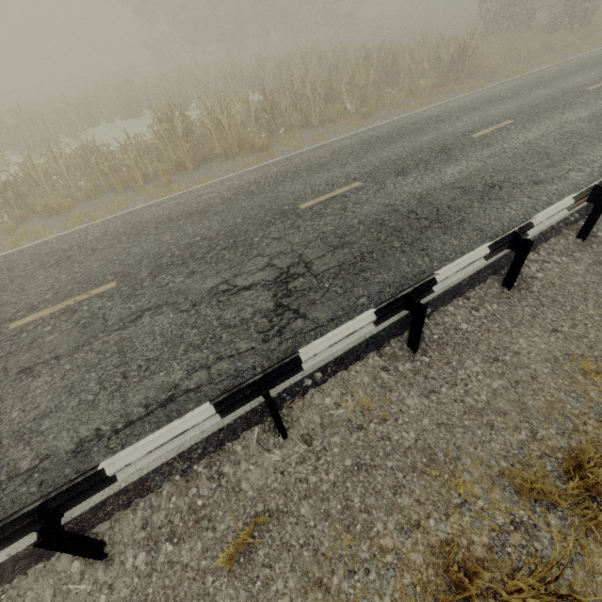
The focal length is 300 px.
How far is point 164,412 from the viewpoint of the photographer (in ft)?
12.2

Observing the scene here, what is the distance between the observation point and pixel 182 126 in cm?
950

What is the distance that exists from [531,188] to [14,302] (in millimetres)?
10526

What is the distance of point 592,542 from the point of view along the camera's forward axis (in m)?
2.56

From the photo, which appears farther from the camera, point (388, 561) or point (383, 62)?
point (383, 62)

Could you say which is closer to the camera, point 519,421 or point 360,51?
point 519,421

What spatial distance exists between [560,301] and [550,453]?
2.42 meters

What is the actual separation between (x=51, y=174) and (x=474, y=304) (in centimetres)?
1286

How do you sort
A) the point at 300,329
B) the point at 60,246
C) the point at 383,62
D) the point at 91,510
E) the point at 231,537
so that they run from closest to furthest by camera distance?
1. the point at 231,537
2. the point at 91,510
3. the point at 300,329
4. the point at 60,246
5. the point at 383,62

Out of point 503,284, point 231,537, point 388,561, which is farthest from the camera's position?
point 503,284

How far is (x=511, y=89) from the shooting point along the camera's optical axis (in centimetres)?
1186

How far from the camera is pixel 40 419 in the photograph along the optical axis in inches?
151

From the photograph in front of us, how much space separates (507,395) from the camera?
11.6 feet

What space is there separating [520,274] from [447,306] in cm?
146

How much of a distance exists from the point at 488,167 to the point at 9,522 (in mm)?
9699

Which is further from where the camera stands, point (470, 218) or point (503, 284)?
point (470, 218)

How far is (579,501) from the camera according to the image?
2.74 m

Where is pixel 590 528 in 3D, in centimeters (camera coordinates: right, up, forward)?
(251, -197, 263)

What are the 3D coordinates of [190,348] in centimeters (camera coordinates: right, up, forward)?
(-160, -68, 437)

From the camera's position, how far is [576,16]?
766 inches

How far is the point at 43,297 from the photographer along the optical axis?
5.66 metres

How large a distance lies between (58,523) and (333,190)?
282 inches
